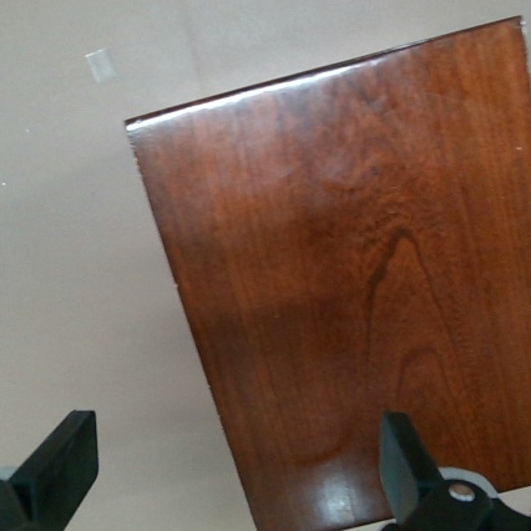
[INFO] the box @ (368, 279) from gripper fingertips: 0.190 meters
